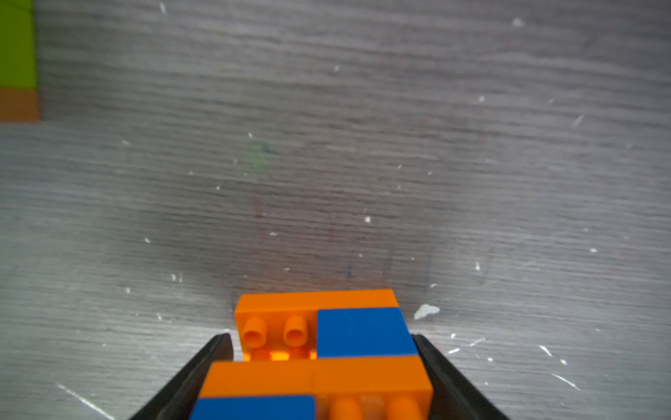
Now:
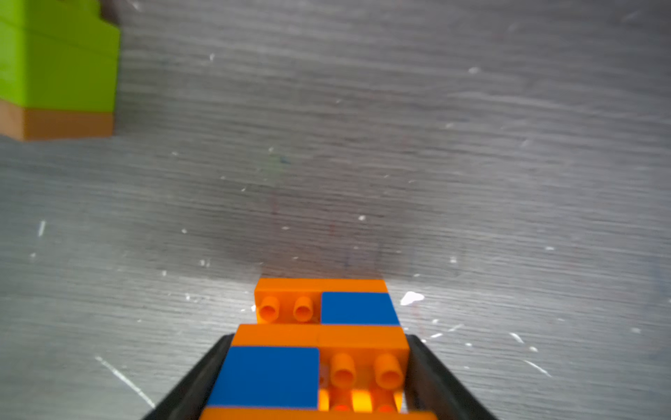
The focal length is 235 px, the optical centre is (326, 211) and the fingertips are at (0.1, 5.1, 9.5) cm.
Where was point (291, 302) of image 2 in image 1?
[281, 324]
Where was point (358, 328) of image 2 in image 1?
[364, 362]
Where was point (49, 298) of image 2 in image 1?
out of view
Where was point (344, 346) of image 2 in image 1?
[347, 390]
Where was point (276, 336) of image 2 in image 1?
[258, 381]
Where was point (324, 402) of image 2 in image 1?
out of view
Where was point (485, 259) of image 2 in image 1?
[516, 264]
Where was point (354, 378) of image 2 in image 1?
out of view
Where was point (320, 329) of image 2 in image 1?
[316, 367]
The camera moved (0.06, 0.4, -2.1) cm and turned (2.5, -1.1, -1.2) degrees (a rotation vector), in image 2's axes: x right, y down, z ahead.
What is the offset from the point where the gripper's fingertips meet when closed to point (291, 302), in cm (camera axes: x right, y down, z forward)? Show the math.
Same point in image 1: (281, 324)
Lens distortion: small
With the camera's turn undone = (281, 324) rotated by (-2.5, 1.1, 1.2) degrees = (282, 336)
Shift in y = 336 − 302 = 34 px
Pixels from centre = 336 − 211 = 125 px
Depth = (focal length × move down − pixels from centre × move ahead) / shift = (235 × 0.4 − 125 × (-2.1)) / 34 = (94 − (-262.5)) / 34 = 356.5 / 34 = 10.5 cm
Right of the camera ≈ -1.6 cm
Down from the camera ≈ 3.8 cm
Offset = (right, down, depth) − fingertips = (-1.6, 3.8, 10.5) − (0.1, 5.1, 9.5) = (-1.7, -1.3, 1.0) cm
Would closing now pinch that exact spot? maybe
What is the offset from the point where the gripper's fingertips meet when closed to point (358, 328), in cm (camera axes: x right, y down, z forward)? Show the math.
Same point in image 1: (364, 362)
Lens distortion: small
With the camera's turn undone = (364, 362) rotated by (-2.5, 1.1, 1.2) degrees = (366, 378)
Shift in y = 378 − 328 = 50 px
Pixels from centre = 378 − 211 = 167 px
Depth = (focal length × move down − pixels from centre × move ahead) / shift = (235 × 0.4 − 167 × (-2.1)) / 50 = (94 − (-350.7)) / 50 = 444.7 / 50 = 8.9 cm
Right of the camera ≈ 1.2 cm
Down from the camera ≈ 4.1 cm
Offset = (right, down, depth) − fingertips = (1.2, 4.1, 8.9) − (0.1, 5.1, 9.5) = (1.1, -1.0, -0.6) cm
Would closing now pinch that exact spot? maybe
